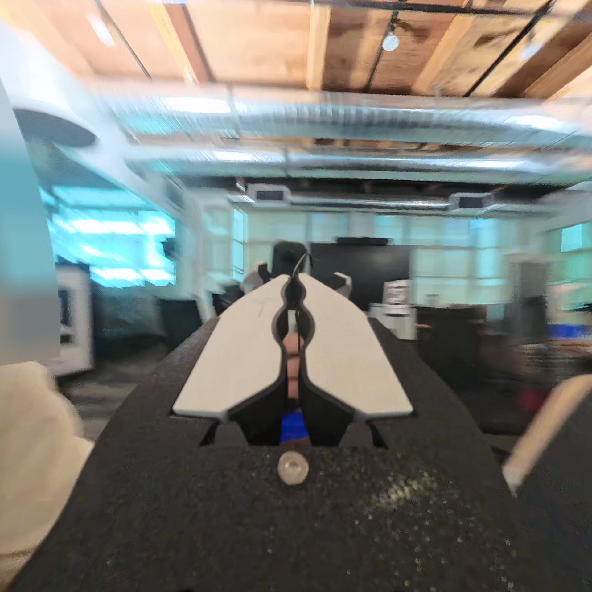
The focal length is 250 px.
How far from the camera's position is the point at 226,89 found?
8.089ft

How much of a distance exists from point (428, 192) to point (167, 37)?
4.723m

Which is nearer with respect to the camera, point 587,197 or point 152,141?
point 152,141

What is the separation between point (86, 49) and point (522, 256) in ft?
13.502

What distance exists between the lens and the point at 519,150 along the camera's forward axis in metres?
3.336

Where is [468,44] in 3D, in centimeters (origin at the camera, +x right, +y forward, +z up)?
(145.2, 208.6, 211.5)

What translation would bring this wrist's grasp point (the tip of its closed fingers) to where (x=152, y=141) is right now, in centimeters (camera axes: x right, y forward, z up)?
(-196.6, 326.0, 211.3)

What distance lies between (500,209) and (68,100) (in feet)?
21.609

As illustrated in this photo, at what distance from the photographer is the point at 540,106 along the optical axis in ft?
8.363

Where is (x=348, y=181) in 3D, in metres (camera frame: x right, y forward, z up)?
(1.047, 4.919, 2.269)

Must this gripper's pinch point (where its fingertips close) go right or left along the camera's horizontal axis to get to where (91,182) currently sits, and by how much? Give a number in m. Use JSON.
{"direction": "left", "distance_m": 2.943}

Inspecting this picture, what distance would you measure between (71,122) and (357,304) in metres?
3.630

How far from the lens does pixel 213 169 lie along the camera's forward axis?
3.463 metres

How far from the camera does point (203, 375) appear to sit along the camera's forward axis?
7.2 centimetres

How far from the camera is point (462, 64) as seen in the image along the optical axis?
256.7 cm

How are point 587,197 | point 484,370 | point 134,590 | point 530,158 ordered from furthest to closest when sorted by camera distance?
point 587,197 > point 530,158 > point 484,370 > point 134,590

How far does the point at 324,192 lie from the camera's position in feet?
15.392

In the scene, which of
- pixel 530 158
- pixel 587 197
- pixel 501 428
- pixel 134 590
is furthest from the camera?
pixel 587 197

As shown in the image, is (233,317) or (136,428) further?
(233,317)

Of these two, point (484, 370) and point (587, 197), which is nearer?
point (484, 370)

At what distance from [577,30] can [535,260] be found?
122.74 inches

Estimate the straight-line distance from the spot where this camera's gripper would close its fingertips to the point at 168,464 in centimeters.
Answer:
10.6

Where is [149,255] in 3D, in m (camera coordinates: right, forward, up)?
(-2.752, 4.673, 0.763)

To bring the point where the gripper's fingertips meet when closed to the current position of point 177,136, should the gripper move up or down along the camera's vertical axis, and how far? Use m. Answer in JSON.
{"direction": "up", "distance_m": 2.275}

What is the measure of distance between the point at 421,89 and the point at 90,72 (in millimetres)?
3608

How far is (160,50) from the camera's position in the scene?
251.7cm

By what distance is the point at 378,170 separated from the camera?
3359mm
